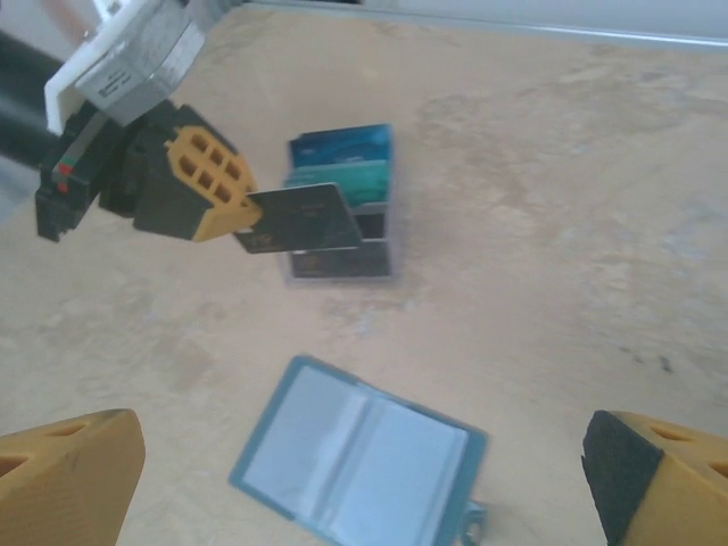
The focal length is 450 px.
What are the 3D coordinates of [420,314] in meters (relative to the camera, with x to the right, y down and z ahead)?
(0.048, 0.036, 0.364)

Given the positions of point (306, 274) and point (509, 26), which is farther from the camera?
point (509, 26)

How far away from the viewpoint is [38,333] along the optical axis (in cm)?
46.7

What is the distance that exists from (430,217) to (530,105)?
169mm

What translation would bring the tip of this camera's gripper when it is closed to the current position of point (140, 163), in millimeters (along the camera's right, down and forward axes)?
(-110, -87, 126)

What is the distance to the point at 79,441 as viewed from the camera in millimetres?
76

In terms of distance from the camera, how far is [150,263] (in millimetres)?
479

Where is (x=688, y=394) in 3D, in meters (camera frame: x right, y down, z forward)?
(0.210, 0.079, 0.284)

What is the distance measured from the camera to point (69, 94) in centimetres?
19.6

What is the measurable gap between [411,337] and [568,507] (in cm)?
15.2

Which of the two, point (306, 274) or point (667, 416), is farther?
point (306, 274)

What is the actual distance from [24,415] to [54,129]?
1.106 ft

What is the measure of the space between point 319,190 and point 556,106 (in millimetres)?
320

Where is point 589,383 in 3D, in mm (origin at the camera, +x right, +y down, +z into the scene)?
(155, 77, 303)

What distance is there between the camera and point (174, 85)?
17.9 centimetres

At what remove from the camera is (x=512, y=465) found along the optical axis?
28.9 cm

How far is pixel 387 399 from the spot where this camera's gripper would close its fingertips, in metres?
0.244

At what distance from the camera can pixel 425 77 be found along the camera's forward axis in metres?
0.524

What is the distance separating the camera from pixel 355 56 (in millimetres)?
586

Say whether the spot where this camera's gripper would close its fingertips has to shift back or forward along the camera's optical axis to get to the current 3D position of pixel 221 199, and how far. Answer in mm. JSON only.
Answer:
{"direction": "forward", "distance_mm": 160}

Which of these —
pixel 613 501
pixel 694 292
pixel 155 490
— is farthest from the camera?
pixel 155 490

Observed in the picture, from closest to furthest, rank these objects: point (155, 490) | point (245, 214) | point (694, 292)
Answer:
point (245, 214) → point (694, 292) → point (155, 490)

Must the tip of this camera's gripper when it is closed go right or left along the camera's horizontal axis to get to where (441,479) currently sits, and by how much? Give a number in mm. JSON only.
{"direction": "right", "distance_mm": 52}

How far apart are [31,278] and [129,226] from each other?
0.128 m

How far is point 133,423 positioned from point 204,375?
313 millimetres

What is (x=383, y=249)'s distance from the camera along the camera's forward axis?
0.366 metres

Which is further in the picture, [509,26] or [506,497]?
[509,26]
